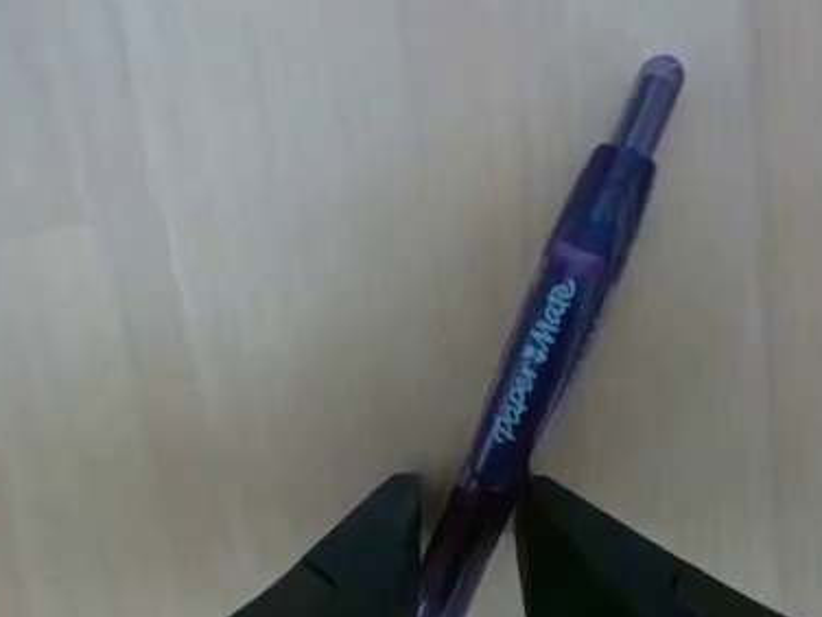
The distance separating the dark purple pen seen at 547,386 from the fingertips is 2.7 cm.
